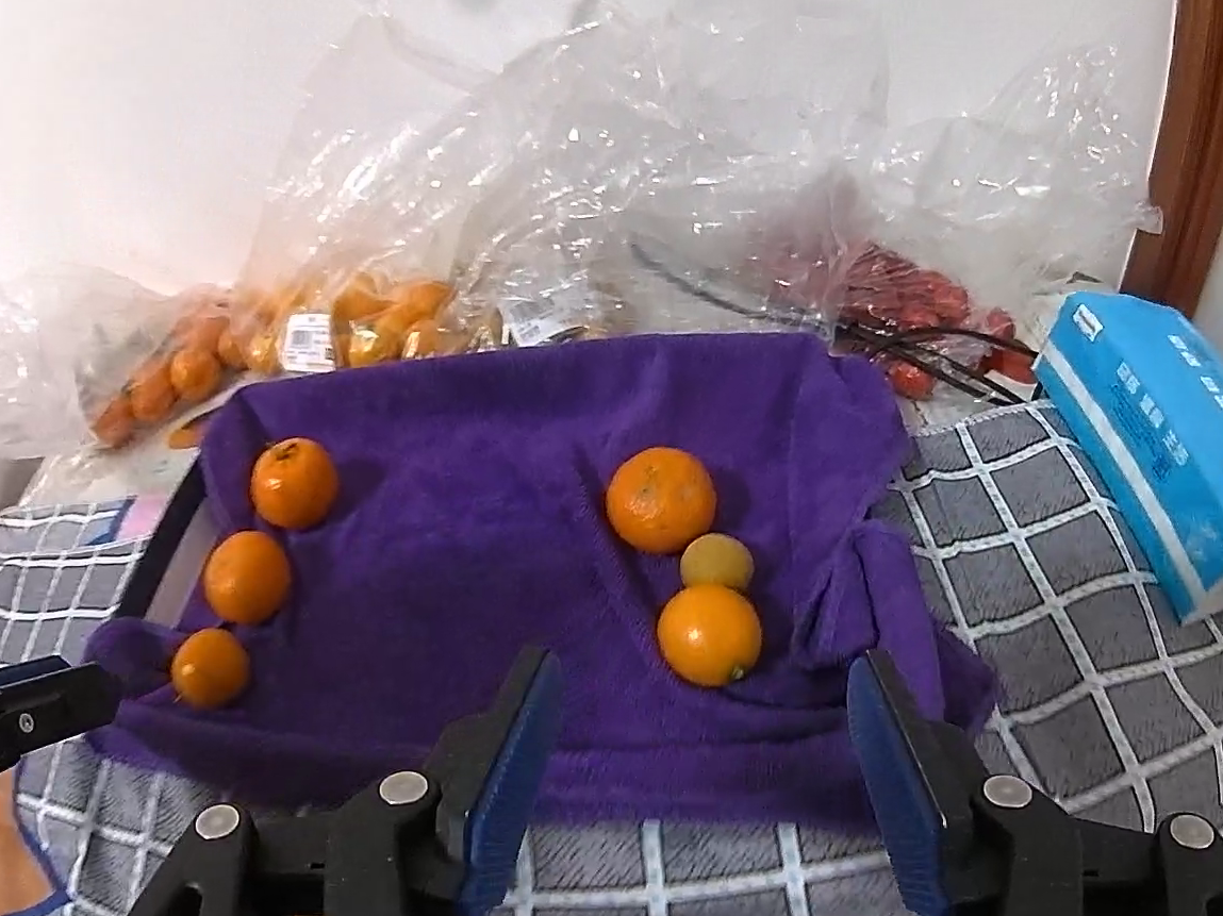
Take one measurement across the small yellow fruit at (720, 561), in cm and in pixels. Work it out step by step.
True size ≈ 2.6 cm
Opposite edges: (682, 557), (754, 565)
Apparent size = sqrt((754 - 682)^2 + (565 - 557)^2) = 72 px
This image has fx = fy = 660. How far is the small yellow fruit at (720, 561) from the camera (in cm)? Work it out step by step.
Depth = focal length * true size / apparent size = 660 * 2.6 / 72 = 23.8 cm
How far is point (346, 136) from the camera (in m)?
0.298
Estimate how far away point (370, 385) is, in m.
0.307
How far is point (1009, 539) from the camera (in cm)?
25.8
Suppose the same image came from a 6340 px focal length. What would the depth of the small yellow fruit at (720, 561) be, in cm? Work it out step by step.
Depth = focal length * true size / apparent size = 6340 * 2.6 / 72 = 228.9 cm
